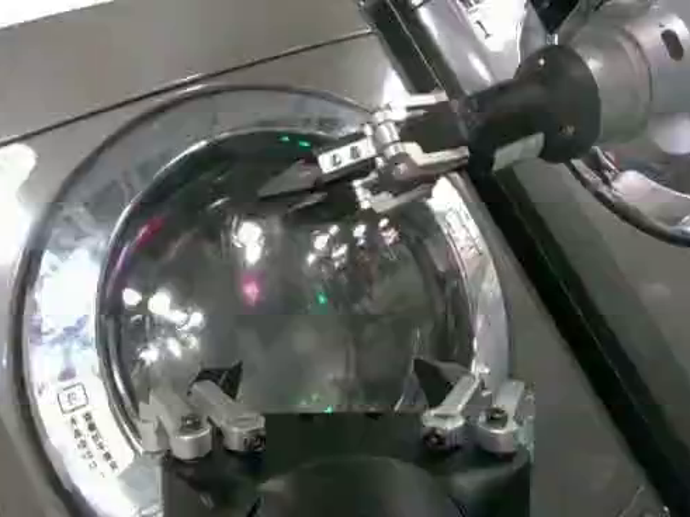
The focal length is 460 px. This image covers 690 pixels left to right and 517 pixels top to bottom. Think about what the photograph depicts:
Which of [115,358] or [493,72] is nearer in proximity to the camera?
[115,358]

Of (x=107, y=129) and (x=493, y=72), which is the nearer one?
(x=107, y=129)

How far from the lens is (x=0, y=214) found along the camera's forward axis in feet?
1.50

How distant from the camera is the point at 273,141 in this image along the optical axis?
567 millimetres

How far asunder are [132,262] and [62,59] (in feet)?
0.84

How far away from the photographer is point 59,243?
0.47 m

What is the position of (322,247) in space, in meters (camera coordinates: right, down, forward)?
(-0.028, -0.013, 0.559)

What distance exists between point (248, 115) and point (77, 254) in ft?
0.84

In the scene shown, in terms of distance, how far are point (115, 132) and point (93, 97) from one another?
5.2cm

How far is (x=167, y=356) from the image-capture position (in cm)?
49.4

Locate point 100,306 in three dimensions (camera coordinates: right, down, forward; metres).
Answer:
(-0.256, 0.051, 0.465)

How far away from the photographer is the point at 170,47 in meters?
0.56

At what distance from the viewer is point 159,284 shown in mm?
509

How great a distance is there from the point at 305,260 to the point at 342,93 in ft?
0.80

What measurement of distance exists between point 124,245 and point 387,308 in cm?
31.2

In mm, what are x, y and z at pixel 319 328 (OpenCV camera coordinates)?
(-31, 81, 541)

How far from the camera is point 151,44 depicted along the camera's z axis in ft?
1.82

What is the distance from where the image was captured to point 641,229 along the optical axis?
2.409ft

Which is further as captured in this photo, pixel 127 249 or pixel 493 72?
pixel 493 72

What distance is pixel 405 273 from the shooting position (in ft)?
1.92

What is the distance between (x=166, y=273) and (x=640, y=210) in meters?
0.69
